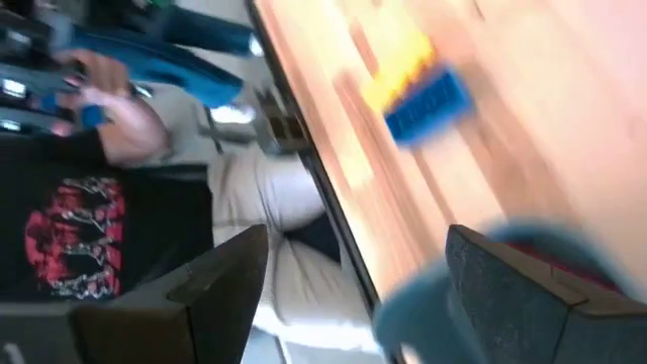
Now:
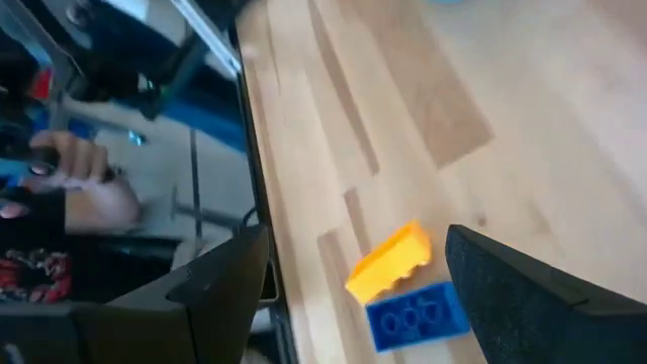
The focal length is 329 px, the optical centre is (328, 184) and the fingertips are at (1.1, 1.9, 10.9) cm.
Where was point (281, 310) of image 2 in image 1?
[313, 158]
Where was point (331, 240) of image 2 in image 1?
[346, 81]
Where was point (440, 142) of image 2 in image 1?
out of view
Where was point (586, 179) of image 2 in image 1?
out of view
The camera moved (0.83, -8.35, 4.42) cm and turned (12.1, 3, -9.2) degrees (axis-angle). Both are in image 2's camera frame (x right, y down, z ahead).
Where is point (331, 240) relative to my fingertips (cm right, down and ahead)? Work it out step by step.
Match in image 1: (346, 81)
Lens distortion: small
Corrected for the turn = (346, 81) rotated by (-12.1, -3, 9.2) degrees = (338, 156)
Shift in y = 156 - 240 = -84 px
Pixels from centre = 156 - 184 = -28 px
Depth = (focal length × move down - pixels from centre × move ahead) / shift = (329 × (-8.35) - (-28) × 4.42) / (-84) = (-2747.15 - (-123.76)) / (-84) = -2623.39 / (-84) = 31.2 cm
Right of the camera = (x - centre x) × depth / focal length = (331 - 328) × 31.2 / 329 = 0.3 cm
Down from the camera = (y - centre y) × depth / focal length = (240 - 184) × 31.2 / 329 = 5.3 cm
Offset = (right, down, depth) - fingertips = (0.3, 5.3, 31.2) - (1.1, 1.9, 10.9) = (-0.8, 3.4, 20.3) cm
Is that point where the fingertips would close? no
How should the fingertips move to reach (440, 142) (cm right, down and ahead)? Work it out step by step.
Match in image 1: out of view, so can't triangulate
Depth ≈ 25.7 cm
Right of the camera = (x - centre x) × depth / focal length = (440 - 328) × 25.7 / 329 = 8.7 cm
Down from the camera = (y - centre y) × depth / focal length = (142 - 184) × 25.7 / 329 = -3.3 cm
Offset = (right, down, depth) - fingertips = (8.7, -3.3, 25.7) - (1.1, 1.9, 10.9) = (7.6, -5.2, 14.8) cm
Is that point where the fingertips would close? no
